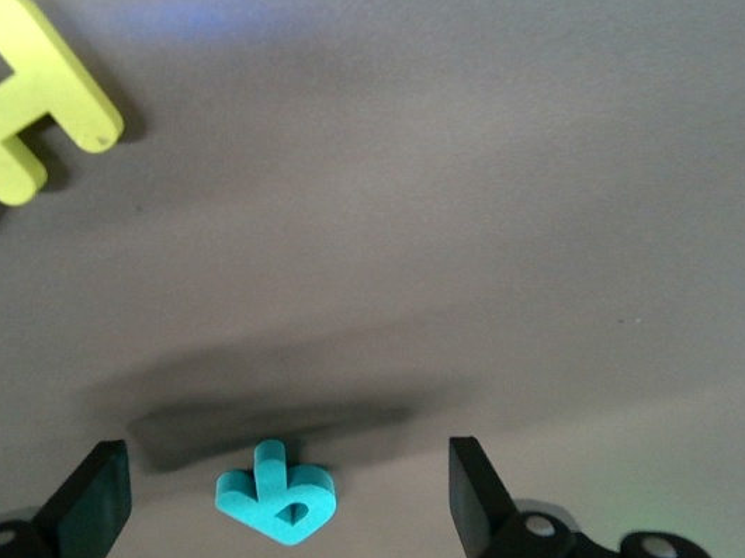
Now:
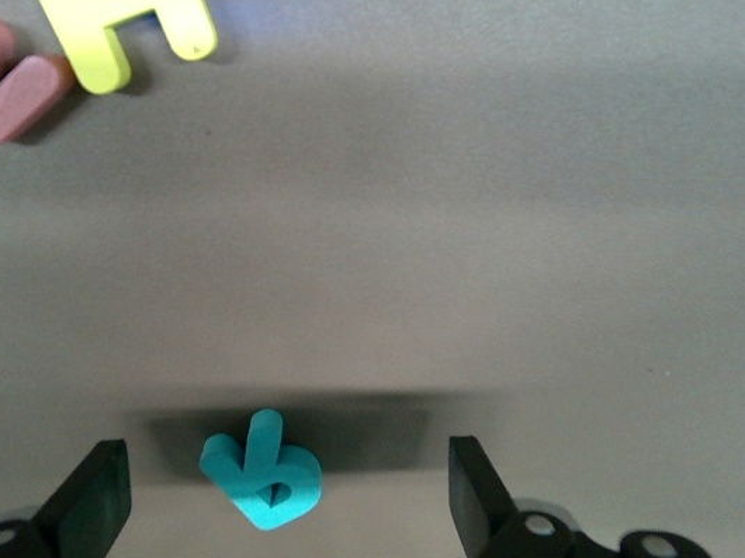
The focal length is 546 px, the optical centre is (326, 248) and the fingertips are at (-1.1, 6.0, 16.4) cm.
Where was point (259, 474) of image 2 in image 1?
[273, 499]
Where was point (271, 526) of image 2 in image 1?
[297, 540]
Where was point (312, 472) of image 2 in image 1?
[324, 487]
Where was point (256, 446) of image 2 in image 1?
[264, 476]
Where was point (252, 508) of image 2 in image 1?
[274, 529]
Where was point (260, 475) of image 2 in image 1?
[275, 500]
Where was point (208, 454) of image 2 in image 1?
[222, 493]
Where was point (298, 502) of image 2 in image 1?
[317, 515]
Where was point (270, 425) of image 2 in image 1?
[273, 454]
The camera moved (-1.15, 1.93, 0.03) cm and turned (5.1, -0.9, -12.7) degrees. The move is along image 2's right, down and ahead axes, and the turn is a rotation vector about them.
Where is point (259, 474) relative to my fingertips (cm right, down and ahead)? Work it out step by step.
In image 1: (273, 499)
Lens distortion: small
With the camera's turn undone = (273, 499) rotated by (-5.1, 0.9, 12.7) degrees = (218, 541)
Shift in y = 541 - 474 = 67 px
Pixels from centre = 541 - 248 = 293 px
Depth = (focal length · move down - pixels from centre · move ahead) / shift = (546 · 1.93 - 293 · 0.03) / 67 = (1053.78 - 8.79) / 67 = 1044.99 / 67 = 15.6 cm
Right of the camera = (x - centre x) · depth / focal length = (259 - 326) · 15.6 / 546 = -1.9 cm
Down from the camera = (y - centre y) · depth / focal length = (474 - 248) · 15.6 / 546 = 6.5 cm
From the fingertips = (right, down, depth) - fingertips = (-1.9, 6.5, 15.6) - (-1.1, 6.0, 16.4) = (-0.8, 0.5, -0.8) cm
Between the fingers? yes
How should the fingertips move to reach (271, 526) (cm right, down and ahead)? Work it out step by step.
In image 1: (297, 540)
Lens distortion: small
With the camera's turn undone = (297, 540) rotated by (-5.1, 0.9, 12.7) degrees = (232, 591)
Shift in y = 591 - 526 = 65 px
Pixels from centre = 591 - 248 = 343 px
Depth = (focal length · move down - pixels from centre · move ahead) / shift = (546 · 1.93 - 343 · 0.03) / 65 = (1053.78 - 10.29) / 65 = 1043.49 / 65 = 16.1 cm
Right of the camera = (x - centre x) · depth / focal length = (271 - 326) · 16.1 / 546 = -1.6 cm
Down from the camera = (y - centre y) · depth / focal length = (526 - 248) · 16.1 / 546 = 8.2 cm
From the fingertips = (right, down, depth) - fingertips = (-1.6, 8.2, 16.1) - (-1.1, 6.0, 16.4) = (-0.5, 2.2, -0.3) cm
Between the fingers? no
